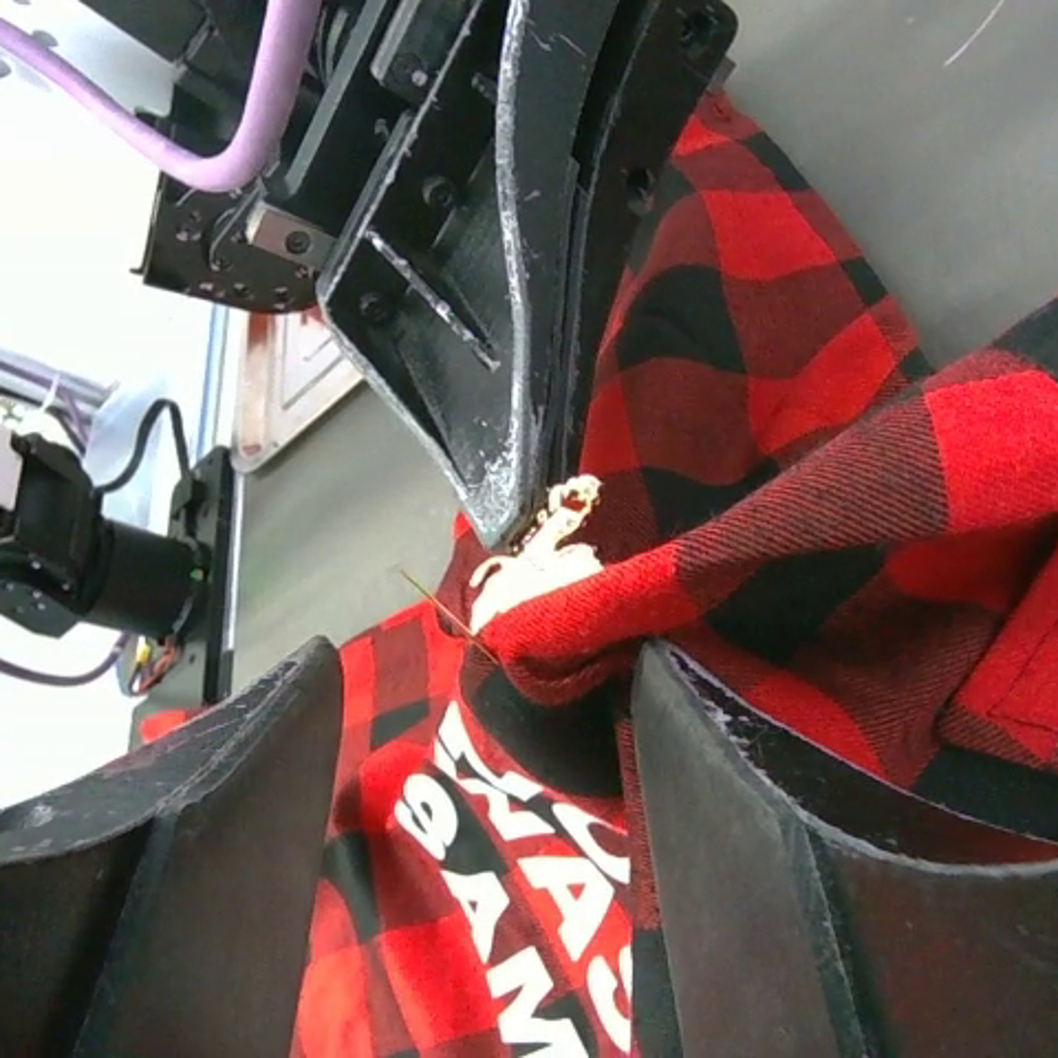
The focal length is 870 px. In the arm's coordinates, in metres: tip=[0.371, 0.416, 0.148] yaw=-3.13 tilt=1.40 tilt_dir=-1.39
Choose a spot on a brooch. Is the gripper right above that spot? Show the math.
Brooch: pixel (543, 552)
Where the gripper would land: (487, 653)
Gap right in the picture ≈ 0.010 m
Gap up in the picture ≈ 0.017 m
Picture right, in the arm's axes = (cos(yaw), sin(yaw)) = (cos(-3.13), sin(-3.13)) = (-1.000, -0.012)
Picture up, in the arm's axes = (-sin(yaw), cos(yaw)) = (0.012, -1.000)
Move = gap right · picture right + gap up · picture up = 0.010 · (-1.000, -0.012) + 0.017 · (0.012, -1.000) = (-0.010, -0.017) m
Goal = tip + move = (0.371, 0.416) + (-0.010, -0.017) = (0.361, 0.399) m
Length of the move = √((-0.010)² + (-0.017)²) = 0.01972 m
Lined up (within 0.02 m)? 0.01972 < 0.02, so yes
